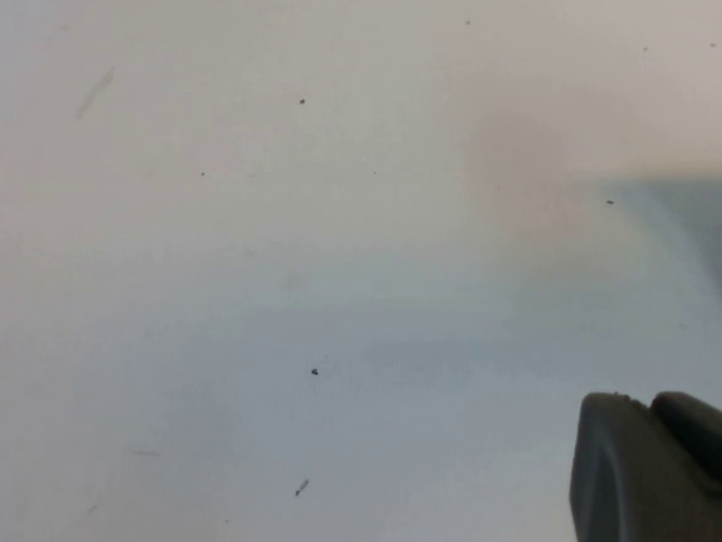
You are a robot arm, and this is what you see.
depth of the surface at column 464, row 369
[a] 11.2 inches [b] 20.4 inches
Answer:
a
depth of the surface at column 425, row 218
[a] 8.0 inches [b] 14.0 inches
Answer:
b
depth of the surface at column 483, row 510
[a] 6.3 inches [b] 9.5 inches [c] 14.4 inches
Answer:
b
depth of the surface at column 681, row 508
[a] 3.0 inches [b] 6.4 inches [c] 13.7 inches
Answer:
a
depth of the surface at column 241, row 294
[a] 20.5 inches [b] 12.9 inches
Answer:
b
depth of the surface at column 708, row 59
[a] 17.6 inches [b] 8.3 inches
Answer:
a
